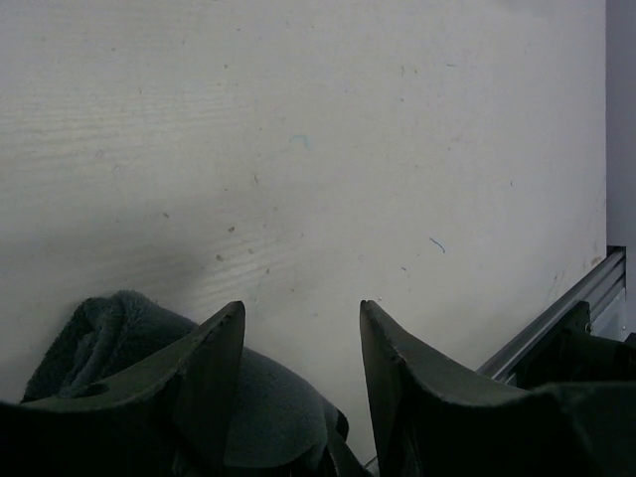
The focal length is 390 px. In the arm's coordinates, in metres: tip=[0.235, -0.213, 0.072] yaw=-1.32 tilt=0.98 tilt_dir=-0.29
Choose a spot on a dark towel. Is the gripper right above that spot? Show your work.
Dark towel: at (281, 417)
Spot straight below the gripper: (230, 283)
Offset right in the picture ≈ 0.004 m
Offset up in the picture ≈ -0.056 m
Picture right, in the arm's axes = (cos(yaw), sin(yaw)) = (cos(-1.32), sin(-1.32)) = (0.248, -0.969)
Picture up, in the arm's axes = (-sin(yaw), cos(yaw)) = (0.969, 0.248)
Move = offset right × picture right + offset up × picture up = 0.004 × (0.248, -0.969) + (-0.056) × (0.969, 0.248) = (-0.053, -0.018) m
Target = tip + move = (0.235, -0.213) + (-0.053, -0.018) = (0.182, -0.231) m
Distance to move = √((-0.053)² + (-0.018)²) = 0.056 m
Lined up (within 0.02 m)? 0.056 ≥ 0.02, so no
